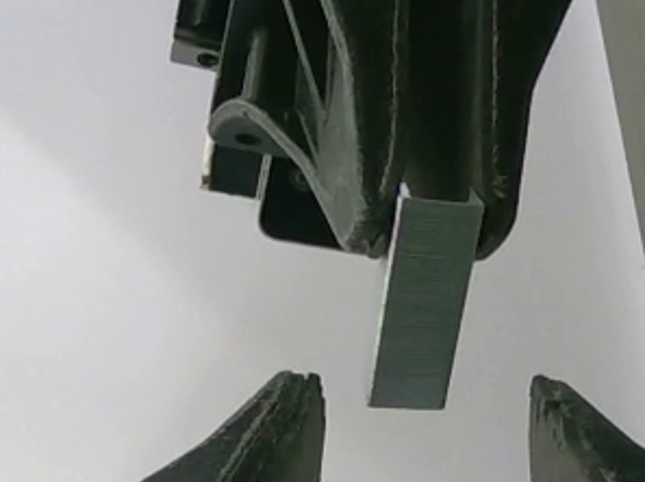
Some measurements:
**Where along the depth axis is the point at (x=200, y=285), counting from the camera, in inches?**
around 31.0 in

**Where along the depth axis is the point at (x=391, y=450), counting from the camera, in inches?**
around 28.6 in

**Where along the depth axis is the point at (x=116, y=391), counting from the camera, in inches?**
around 30.0 in

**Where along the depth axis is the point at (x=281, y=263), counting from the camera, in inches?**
around 31.1 in

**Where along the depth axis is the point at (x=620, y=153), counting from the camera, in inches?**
around 31.9 in

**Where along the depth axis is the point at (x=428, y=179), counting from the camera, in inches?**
around 4.8 in

